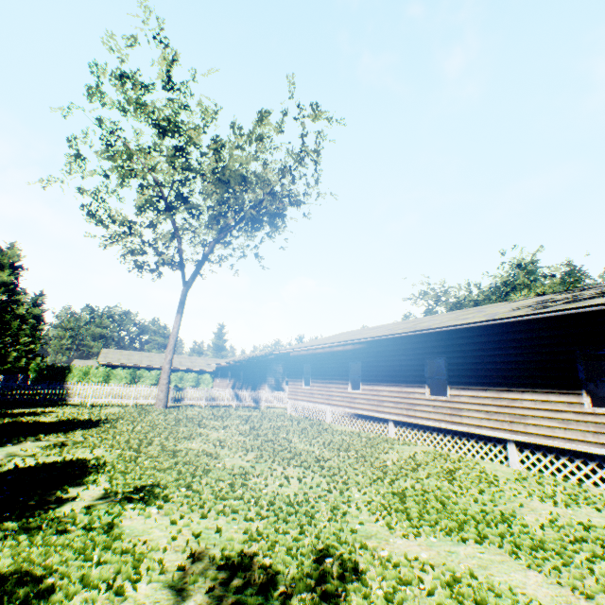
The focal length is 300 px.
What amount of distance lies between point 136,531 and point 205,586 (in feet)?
5.54

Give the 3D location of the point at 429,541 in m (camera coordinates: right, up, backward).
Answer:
(1.91, -3.59, -4.55)

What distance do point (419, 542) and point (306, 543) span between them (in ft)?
5.57

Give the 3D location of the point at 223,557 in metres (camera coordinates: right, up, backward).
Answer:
(-0.98, -3.18, -3.77)

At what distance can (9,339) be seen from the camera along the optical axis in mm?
33250

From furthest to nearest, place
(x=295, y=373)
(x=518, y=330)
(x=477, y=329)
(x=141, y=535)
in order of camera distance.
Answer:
(x=295, y=373) → (x=477, y=329) → (x=518, y=330) → (x=141, y=535)

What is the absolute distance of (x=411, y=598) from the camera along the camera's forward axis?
10.8 feet

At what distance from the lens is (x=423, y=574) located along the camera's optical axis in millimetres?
3744

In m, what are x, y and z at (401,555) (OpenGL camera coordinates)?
(1.35, -3.45, -4.13)

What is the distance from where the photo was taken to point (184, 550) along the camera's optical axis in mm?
3898

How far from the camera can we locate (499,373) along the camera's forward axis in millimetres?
10031

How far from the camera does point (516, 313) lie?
916 centimetres

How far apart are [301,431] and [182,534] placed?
976cm

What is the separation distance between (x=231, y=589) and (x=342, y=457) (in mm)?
6710

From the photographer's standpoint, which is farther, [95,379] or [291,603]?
[95,379]

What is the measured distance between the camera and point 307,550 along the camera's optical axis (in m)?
4.01

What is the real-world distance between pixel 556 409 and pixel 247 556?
9224 mm

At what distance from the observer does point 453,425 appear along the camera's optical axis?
36.0ft

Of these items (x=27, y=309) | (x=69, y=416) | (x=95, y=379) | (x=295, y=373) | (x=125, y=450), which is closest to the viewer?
(x=125, y=450)

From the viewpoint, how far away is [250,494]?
19.1 feet

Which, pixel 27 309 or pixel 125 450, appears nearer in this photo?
pixel 125 450

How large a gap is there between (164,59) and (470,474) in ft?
70.1

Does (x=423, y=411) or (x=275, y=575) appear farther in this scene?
(x=423, y=411)
